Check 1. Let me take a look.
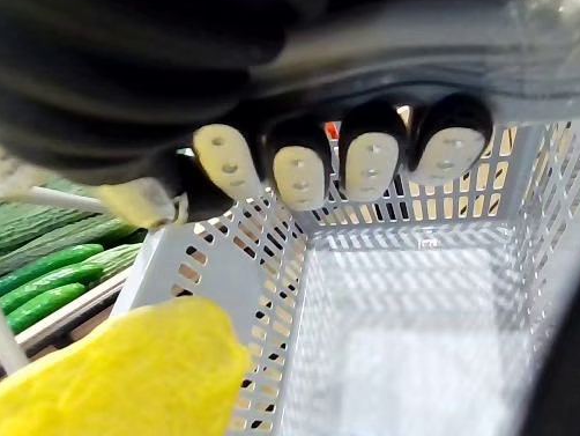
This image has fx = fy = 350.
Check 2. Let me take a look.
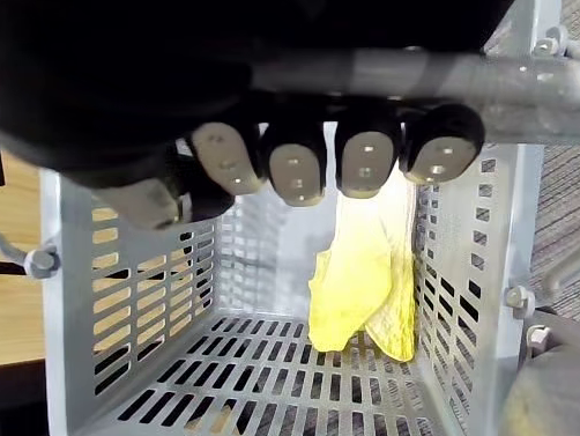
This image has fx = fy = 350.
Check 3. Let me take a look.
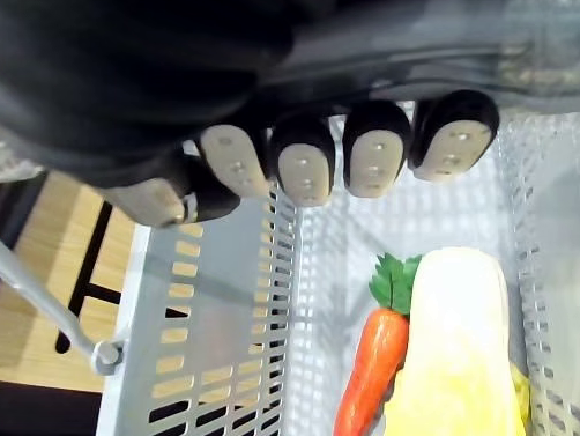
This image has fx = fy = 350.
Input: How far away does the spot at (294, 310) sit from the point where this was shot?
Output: I'd estimate 13.4 inches.
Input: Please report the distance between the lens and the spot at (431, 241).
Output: That's 11.7 inches.
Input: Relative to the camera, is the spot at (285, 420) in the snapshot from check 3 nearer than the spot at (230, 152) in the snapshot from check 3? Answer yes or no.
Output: no
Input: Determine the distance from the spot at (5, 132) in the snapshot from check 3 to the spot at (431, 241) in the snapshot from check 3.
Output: Somewhere around 11.5 inches.
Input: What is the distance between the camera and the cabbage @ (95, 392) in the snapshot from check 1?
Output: Approximately 3.8 inches.
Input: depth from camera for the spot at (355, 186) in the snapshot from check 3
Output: Somewhere near 3.7 inches.
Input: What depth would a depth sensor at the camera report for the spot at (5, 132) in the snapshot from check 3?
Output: Close to 2.4 inches.
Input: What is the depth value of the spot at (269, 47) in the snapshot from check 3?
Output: The depth is 2.5 inches.
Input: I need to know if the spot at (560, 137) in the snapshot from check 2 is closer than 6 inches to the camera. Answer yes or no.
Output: yes
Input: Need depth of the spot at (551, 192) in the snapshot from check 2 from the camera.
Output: I'd say 21.0 inches.
